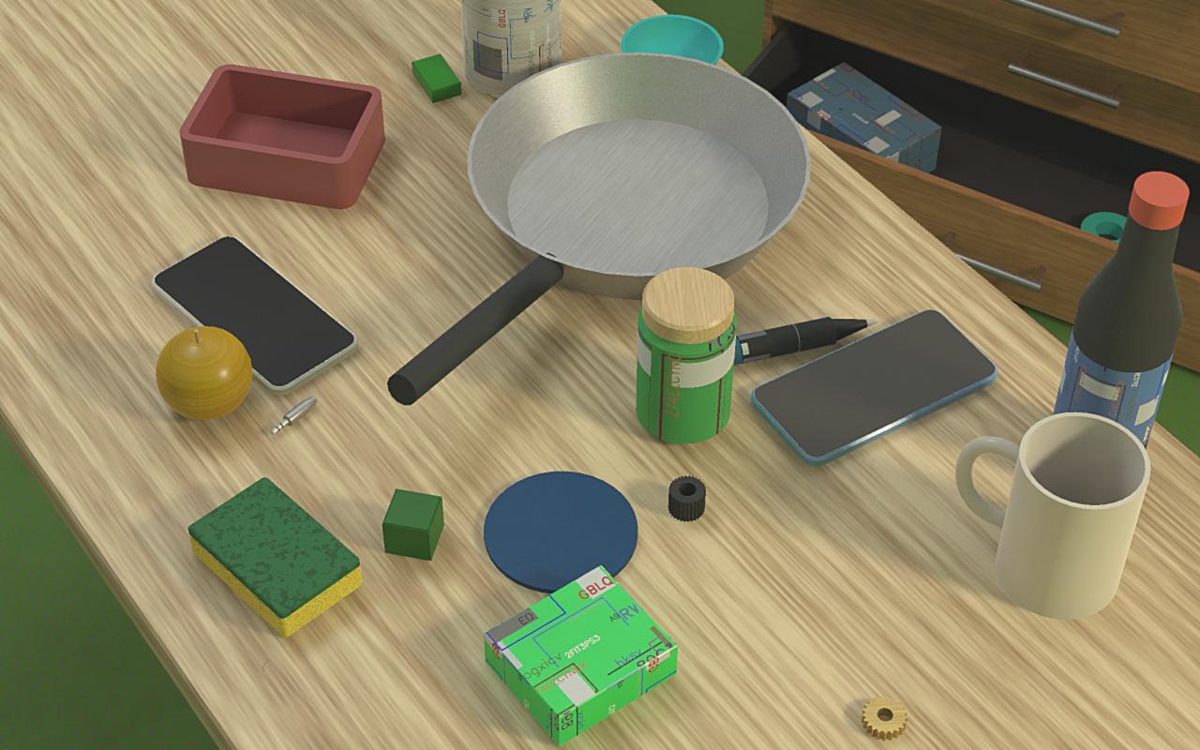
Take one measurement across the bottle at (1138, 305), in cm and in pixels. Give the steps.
Actual size ≈ 5.7 cm
Opposite edges: (1084, 290), (1181, 317)
Size in pixels = √((1181 - 1084)² + (317 - 290)²) = 101 px
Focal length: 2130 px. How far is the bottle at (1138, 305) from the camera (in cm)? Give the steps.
Distance from the camera = focal length × actual size / size in pixels = 2130 × 5.7 / 101 = 120.2 cm
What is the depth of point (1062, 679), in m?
1.233
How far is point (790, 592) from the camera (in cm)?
127.6
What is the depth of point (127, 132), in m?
1.572
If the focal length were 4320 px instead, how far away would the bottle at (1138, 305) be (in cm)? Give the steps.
Distance from the camera = focal length × actual size / size in pixels = 4320 × 5.7 / 101 = 243.8 cm
